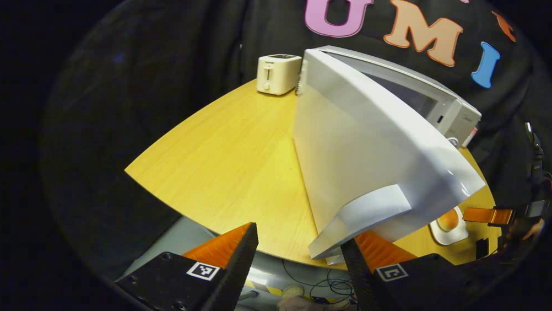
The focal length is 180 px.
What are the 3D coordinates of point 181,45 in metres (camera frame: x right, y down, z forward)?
(-0.413, -0.500, 0.509)

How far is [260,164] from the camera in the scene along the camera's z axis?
0.397 metres

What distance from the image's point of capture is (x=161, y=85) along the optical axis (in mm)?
537

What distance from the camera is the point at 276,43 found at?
748mm

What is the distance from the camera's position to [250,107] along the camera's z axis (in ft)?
2.010

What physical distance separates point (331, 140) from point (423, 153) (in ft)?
0.430

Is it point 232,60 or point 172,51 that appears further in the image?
point 232,60

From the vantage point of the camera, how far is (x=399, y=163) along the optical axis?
0.089 metres

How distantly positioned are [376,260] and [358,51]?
2.863ft

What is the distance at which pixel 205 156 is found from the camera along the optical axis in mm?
399

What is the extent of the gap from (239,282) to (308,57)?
340 millimetres

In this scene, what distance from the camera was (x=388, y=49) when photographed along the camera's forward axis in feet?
1.725

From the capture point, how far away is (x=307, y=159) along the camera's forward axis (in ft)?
1.020

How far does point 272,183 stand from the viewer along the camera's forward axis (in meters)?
0.353

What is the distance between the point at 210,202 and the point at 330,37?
2.874ft

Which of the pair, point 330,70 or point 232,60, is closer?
point 330,70

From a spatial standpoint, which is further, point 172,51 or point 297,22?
point 297,22

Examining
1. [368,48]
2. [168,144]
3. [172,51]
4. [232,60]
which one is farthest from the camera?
[232,60]

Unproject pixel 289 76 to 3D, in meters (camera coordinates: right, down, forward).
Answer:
(0.047, -0.373, 0.664)

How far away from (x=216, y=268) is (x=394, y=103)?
167 mm

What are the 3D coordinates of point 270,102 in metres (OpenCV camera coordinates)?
(-0.025, -0.236, 0.662)

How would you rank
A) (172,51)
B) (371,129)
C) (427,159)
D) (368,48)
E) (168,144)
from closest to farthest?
(427,159), (371,129), (168,144), (172,51), (368,48)

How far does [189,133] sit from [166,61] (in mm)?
393
